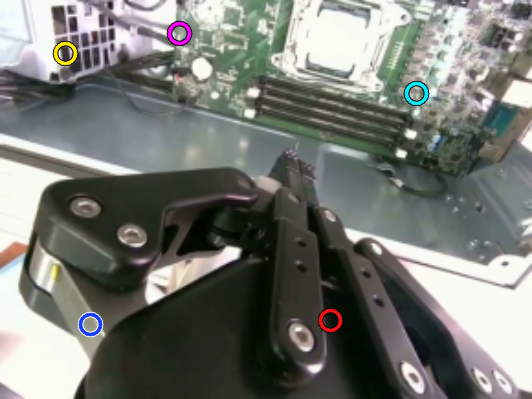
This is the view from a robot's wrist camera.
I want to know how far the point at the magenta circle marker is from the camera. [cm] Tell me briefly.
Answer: Somewhere near 30.0 centimeters.
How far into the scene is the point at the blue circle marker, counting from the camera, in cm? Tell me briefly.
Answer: The depth is 6.5 centimeters.
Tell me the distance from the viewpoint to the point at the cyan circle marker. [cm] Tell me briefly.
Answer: Approximately 29.0 centimeters.
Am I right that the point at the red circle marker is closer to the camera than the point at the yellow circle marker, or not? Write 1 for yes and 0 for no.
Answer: 1
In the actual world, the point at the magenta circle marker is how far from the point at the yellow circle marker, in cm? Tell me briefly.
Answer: About 9.7 centimeters, straight-line.
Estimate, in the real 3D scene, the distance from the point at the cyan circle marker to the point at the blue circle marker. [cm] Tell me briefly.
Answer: About 30.5 centimeters apart.
